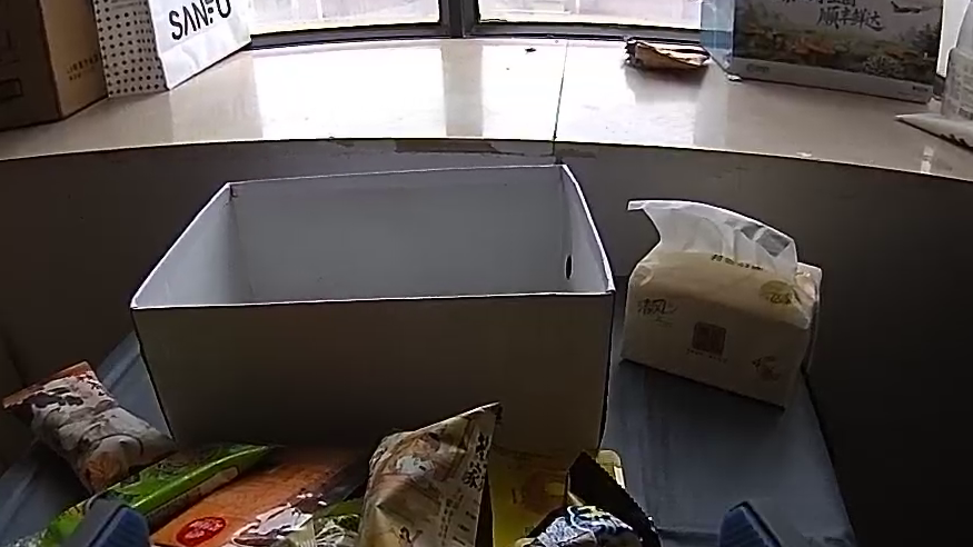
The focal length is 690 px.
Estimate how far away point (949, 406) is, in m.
0.594
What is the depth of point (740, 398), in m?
0.461
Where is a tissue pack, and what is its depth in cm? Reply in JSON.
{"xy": [721, 307], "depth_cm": 44.0}
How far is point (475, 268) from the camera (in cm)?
58.8
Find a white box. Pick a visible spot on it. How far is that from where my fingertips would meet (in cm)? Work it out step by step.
Where the fingertips would meet: at (433, 499), depth ≈ 12.9 cm
White box: at (338, 307), depth ≈ 38.3 cm
Ahead = object depth − fingertip depth = 38.3 − 12.9 = 25.4 cm
Right of the fingertips ≈ -5.1 cm
Down from the fingertips ≈ -3.9 cm
Total distance = √(ahead² + right² + down²) = √(25.4² + (-5.1)² + (-3.9)²) = 26.2 cm
